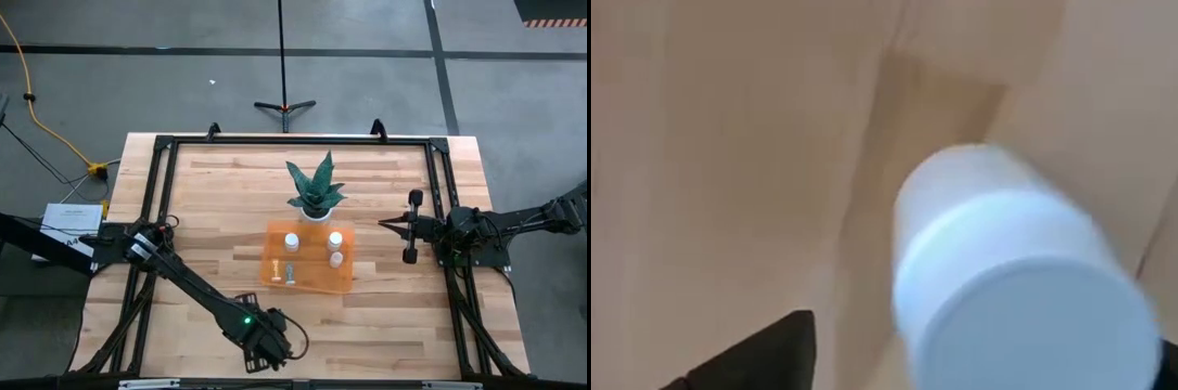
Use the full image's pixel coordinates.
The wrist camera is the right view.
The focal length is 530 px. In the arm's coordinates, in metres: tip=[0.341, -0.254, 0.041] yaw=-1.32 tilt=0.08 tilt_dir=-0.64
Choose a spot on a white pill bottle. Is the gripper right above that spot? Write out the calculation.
White pill bottle: pixel (1022, 320)
Where the gripper would land: (962, 343)
Gap right in the picture ≈ 0.004 m
Gap up in the picture ≈ 0.020 m
Picture right, in the arm's axes = (cos(yaw), sin(yaw)) = (cos(-1.32), sin(-1.32)) = (0.248, -0.969)
Picture up, in the arm's axes = (-sin(yaw), cos(yaw)) = (0.969, 0.248)
Move = gap right × picture right + gap up × picture up = 0.004 × (0.248, -0.969) + 0.020 × (0.969, 0.248) = (0.020, 0.001) m
Target = tip + move = (0.341, -0.254) + (0.020, 0.001) = (0.361, -0.253) m
Distance to move = √(0.020² + 0.001²) = 0.02002 m
Lined up (within 0.02 m)? 0.02002 ≥ 0.02, so no
